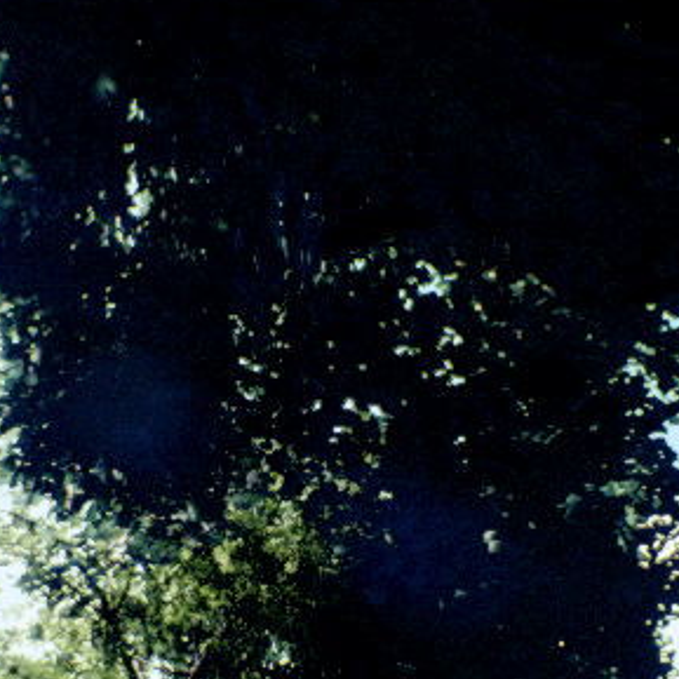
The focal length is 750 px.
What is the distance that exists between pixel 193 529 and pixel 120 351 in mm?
5791

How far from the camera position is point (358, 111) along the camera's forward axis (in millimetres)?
5451

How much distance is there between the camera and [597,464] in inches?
271

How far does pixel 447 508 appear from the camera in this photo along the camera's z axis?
24.6 feet

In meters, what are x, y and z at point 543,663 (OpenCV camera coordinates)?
(11.49, 18.45, 41.45)

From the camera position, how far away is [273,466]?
1087 cm

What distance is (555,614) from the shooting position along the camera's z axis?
40.6m

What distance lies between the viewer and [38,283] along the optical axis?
989 centimetres

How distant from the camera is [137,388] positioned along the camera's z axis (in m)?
7.33

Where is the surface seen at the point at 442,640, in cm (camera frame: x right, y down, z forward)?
(559, 1656, 3984)

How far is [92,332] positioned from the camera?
7.51m

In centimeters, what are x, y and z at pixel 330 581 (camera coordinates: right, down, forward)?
(-63, 1382, 4126)

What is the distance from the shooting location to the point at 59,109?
7.72 metres

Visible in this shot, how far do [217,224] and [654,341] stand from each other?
5.90m
